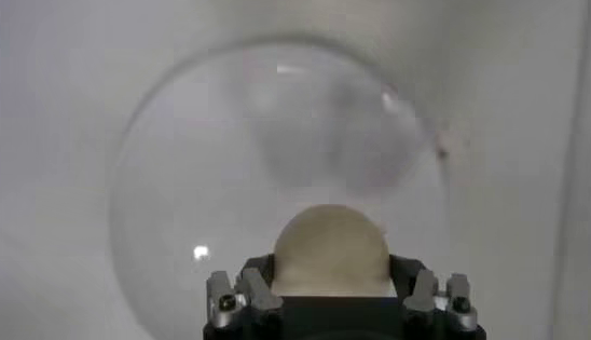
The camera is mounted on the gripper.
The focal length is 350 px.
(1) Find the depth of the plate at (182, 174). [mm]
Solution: 320
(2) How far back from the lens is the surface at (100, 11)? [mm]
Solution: 325
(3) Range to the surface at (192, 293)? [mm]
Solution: 323
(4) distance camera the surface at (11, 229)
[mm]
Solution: 321
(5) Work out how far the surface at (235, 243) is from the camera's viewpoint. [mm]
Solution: 326
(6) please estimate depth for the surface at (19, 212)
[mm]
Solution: 321
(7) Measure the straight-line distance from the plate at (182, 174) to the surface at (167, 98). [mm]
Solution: 66
